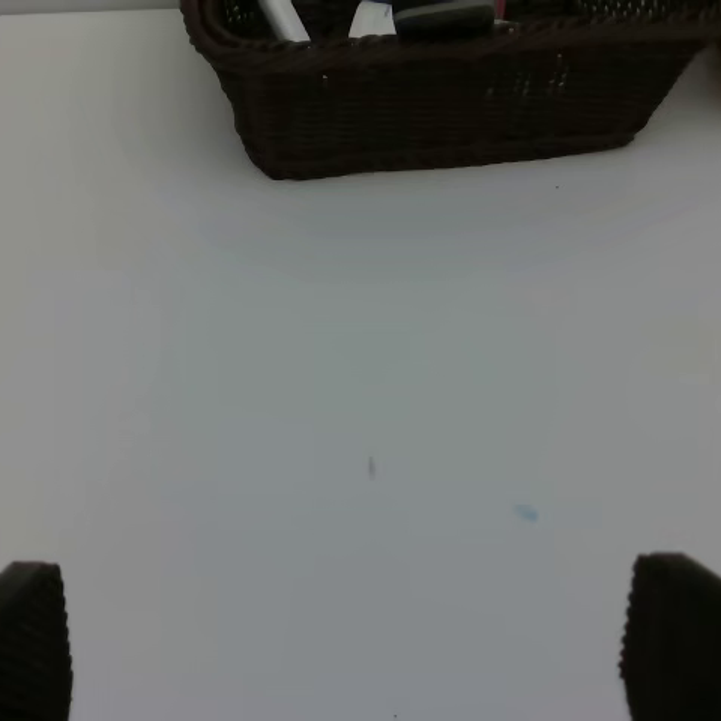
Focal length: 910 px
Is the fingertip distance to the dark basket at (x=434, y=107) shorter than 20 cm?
no
